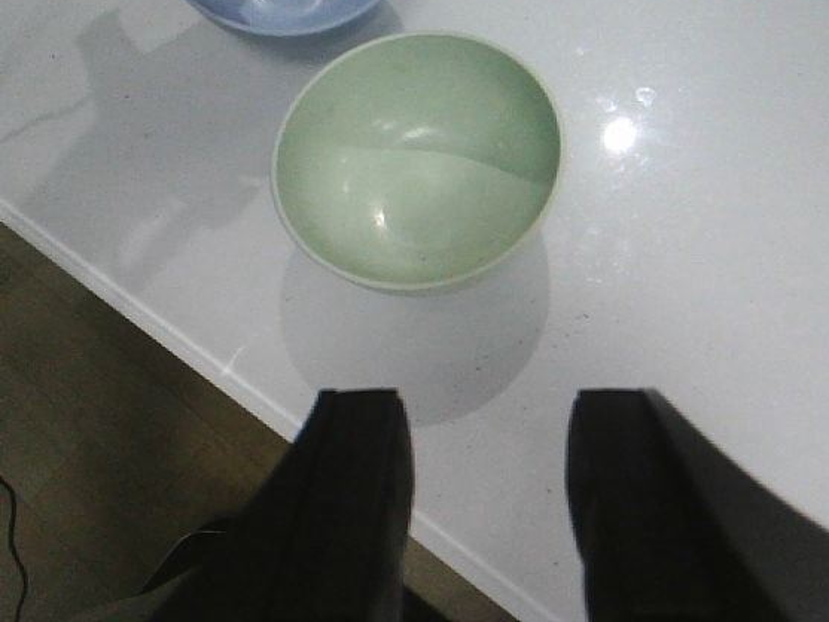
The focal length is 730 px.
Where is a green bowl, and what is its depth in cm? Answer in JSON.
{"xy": [414, 171], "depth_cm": 37.8}
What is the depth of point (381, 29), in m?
0.440
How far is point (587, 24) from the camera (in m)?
0.427
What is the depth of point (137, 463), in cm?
116.7
